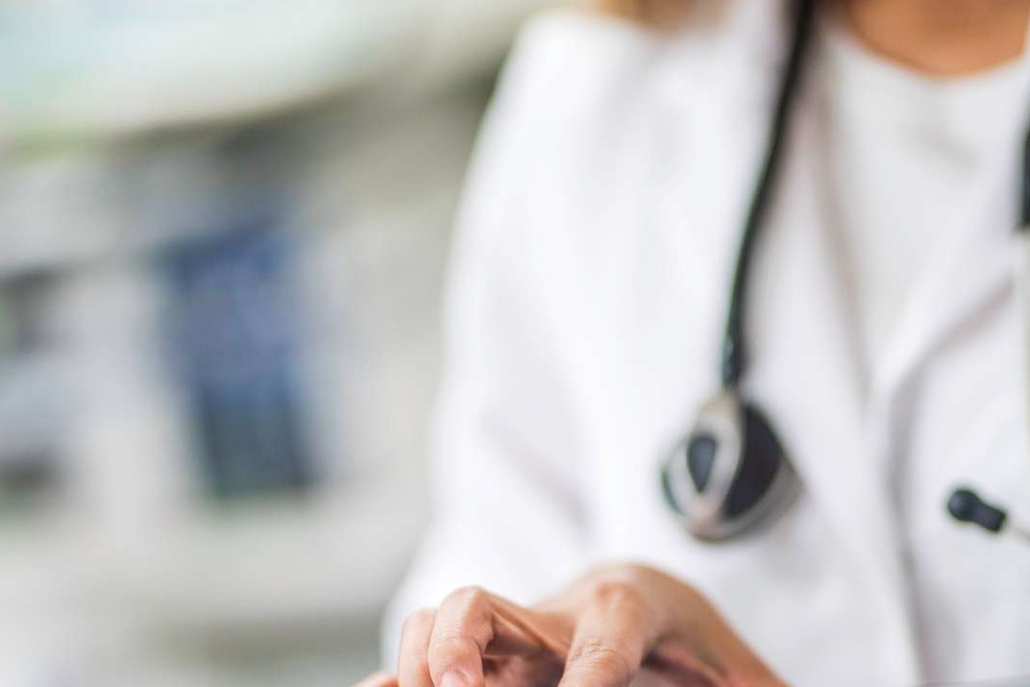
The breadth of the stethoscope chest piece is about 4.6 centimeters.
